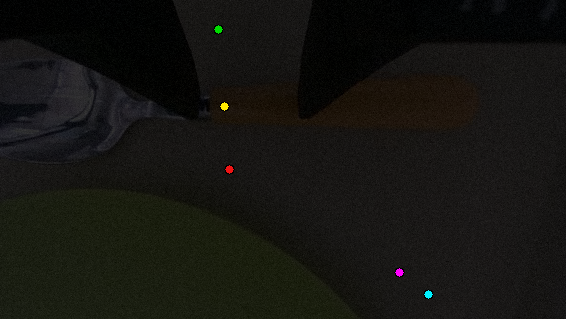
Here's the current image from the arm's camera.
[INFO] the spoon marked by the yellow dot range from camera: 11 cm
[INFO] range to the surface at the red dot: 12 cm
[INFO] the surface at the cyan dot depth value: 11 cm
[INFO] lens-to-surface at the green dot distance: 12 cm
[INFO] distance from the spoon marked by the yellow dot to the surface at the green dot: 3 cm
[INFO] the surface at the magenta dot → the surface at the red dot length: 7 cm
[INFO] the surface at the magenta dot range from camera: 11 cm
